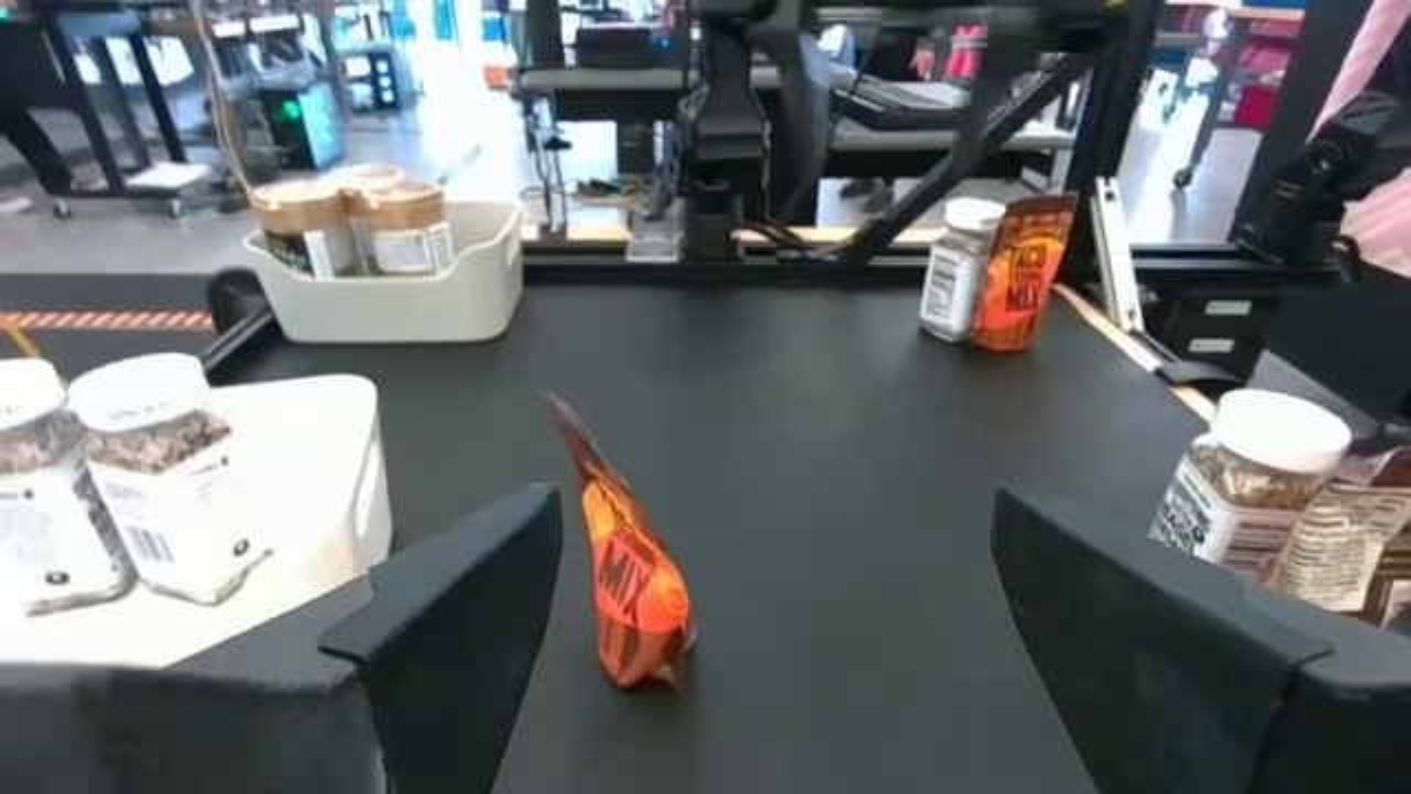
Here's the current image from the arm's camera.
(1) Please tell me whether the white lid at column 1282, row 431 or the orange sachet at column 1037, row 223 is farther from the camera.
Solution: The orange sachet
(2) How far does the orange sachet at column 1037, row 223 extend at its longest? I need it in cm.
Solution: 12.0cm
(3) Next, the distance between the orange sachet at column 1037, row 223 and the white lid at column 1282, row 431. I need it in cm.
Solution: 28.7cm
